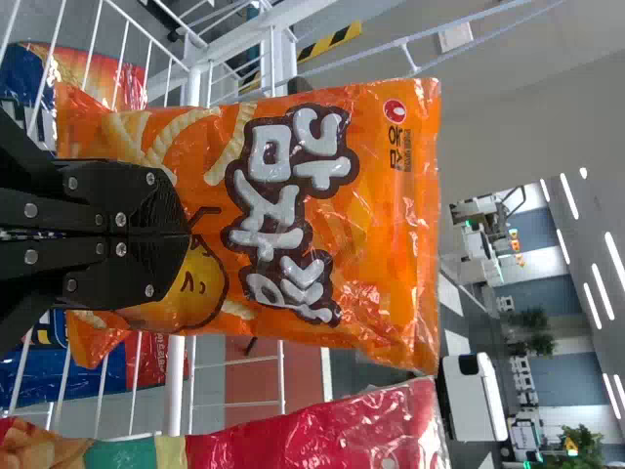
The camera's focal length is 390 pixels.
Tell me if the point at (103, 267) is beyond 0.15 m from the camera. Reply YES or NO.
NO
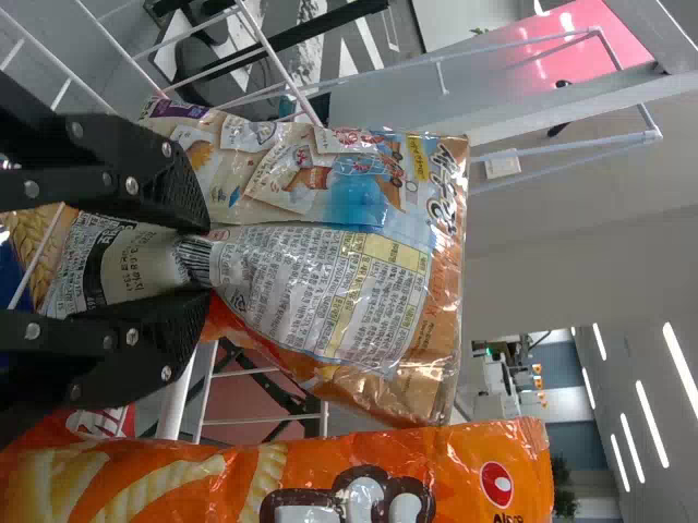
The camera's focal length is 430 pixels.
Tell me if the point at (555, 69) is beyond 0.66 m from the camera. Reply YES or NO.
YES
